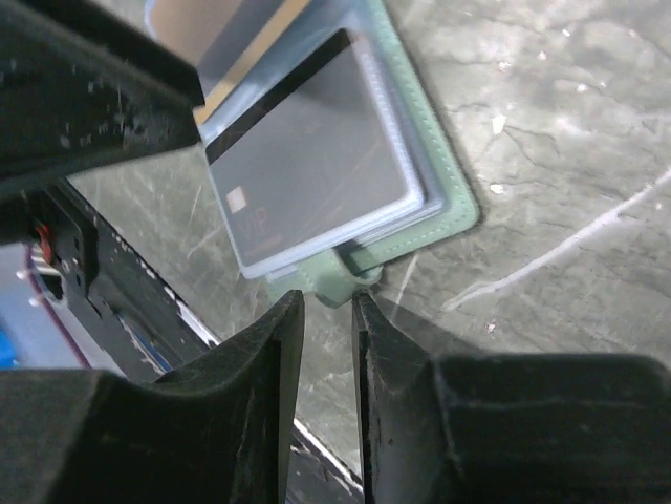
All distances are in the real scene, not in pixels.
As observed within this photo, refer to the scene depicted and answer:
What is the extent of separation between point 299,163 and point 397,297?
0.059 m

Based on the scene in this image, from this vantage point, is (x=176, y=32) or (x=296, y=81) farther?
(x=176, y=32)

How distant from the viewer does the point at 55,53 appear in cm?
8.9

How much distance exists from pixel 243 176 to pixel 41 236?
27.2 cm

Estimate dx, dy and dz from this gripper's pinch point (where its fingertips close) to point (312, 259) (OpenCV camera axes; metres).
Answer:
(-0.008, -0.013, 0.001)

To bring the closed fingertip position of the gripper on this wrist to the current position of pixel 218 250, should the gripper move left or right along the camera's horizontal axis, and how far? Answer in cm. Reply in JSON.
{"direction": "left", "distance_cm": 6.1}

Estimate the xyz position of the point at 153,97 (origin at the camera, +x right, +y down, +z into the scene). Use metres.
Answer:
(-0.046, -0.037, 0.099)

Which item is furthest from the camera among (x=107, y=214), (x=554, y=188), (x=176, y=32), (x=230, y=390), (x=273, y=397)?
(x=107, y=214)

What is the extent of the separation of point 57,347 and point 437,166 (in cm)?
46.6

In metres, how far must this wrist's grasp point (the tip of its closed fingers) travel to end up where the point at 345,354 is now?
0.037

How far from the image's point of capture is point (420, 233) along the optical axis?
0.132m

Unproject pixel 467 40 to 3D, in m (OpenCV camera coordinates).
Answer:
(0.034, -0.057, 0.112)

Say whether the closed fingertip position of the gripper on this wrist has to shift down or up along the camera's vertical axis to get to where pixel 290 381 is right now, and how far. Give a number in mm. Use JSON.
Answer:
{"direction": "down", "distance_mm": 19}

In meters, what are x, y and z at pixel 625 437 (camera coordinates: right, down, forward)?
(0.020, 0.014, 0.030)

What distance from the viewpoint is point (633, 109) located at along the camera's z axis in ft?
0.309

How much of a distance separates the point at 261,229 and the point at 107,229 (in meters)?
0.181

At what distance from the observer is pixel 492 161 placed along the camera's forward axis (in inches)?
4.60

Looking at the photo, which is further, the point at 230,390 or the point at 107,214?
the point at 107,214

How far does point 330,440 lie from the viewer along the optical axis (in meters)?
0.195

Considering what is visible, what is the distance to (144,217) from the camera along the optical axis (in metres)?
0.250

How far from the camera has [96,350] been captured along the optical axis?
35.4 centimetres

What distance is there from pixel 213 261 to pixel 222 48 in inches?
4.08

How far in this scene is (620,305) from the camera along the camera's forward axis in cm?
10.6

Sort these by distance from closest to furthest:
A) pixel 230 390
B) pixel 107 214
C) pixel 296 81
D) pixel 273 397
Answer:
pixel 230 390, pixel 273 397, pixel 296 81, pixel 107 214

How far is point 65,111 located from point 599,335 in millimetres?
145

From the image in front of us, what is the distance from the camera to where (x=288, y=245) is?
6.05 inches
